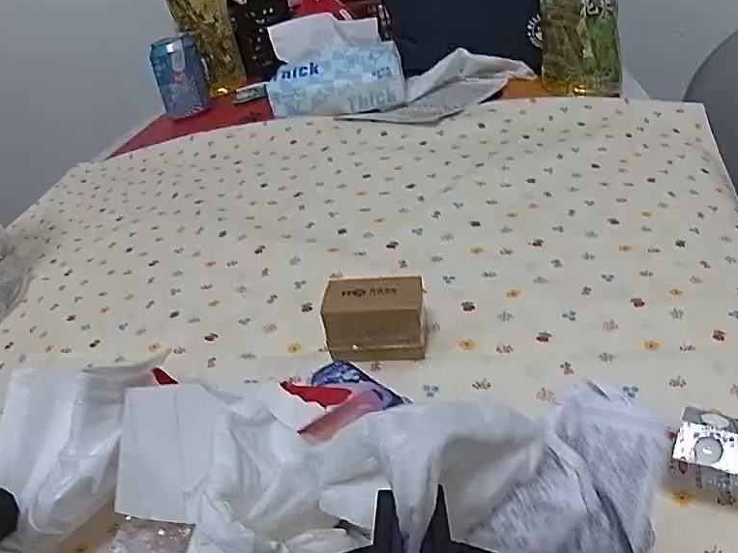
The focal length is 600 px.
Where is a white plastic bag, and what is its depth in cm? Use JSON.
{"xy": [265, 490], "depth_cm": 16.0}
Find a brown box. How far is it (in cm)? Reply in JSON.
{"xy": [372, 317], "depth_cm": 27.0}
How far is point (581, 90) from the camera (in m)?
0.55
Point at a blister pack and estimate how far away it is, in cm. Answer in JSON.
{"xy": [731, 455], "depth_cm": 17.9}
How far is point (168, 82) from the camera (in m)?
0.67
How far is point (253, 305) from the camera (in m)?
0.34
